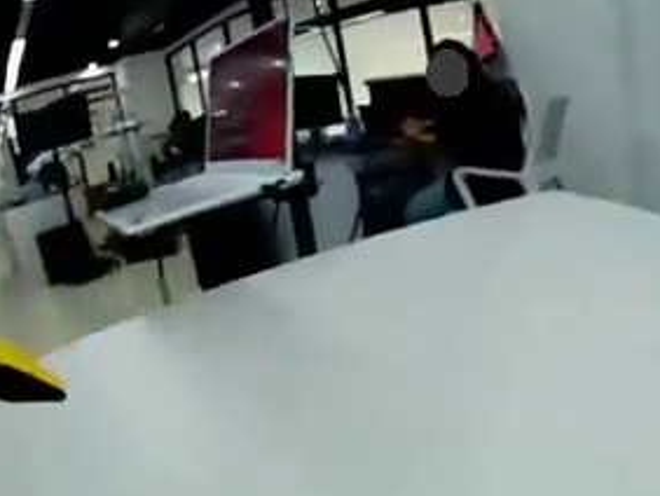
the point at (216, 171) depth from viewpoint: 88 cm.
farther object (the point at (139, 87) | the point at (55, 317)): The point at (139, 87).
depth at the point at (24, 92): 403 cm.
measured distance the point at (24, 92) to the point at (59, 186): 185 cm.
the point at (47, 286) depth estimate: 303 cm.
